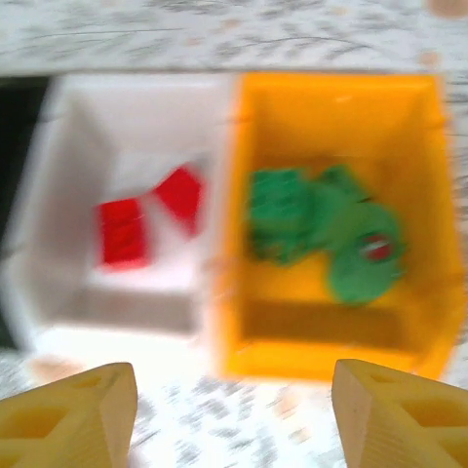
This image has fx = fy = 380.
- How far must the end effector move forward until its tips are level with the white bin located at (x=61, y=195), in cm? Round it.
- About 16 cm.
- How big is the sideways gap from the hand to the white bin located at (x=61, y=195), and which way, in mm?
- My estimate is 108 mm to the left.
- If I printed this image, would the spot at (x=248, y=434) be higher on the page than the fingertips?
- No.
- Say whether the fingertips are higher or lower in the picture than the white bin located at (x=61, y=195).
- In the picture, the fingertips appear lower than the white bin located at (x=61, y=195).
